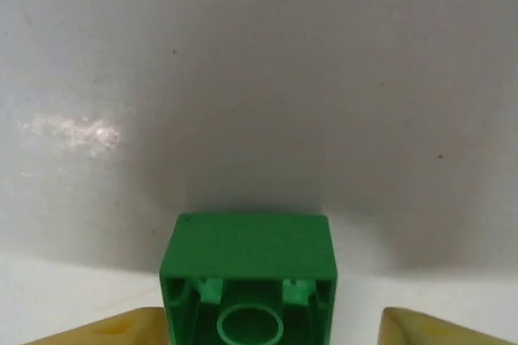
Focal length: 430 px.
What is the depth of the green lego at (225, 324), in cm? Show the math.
True size ≈ 3.1 cm
Endpoints: (169, 324), (330, 324)
Size in the image = 330 - 169 = 161 px
Distance = focal length · true size / size in the image = 430 · 3.1 / 161 = 8.3 cm
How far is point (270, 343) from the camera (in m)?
0.08
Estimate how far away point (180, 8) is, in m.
0.07
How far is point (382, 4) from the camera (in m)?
0.07
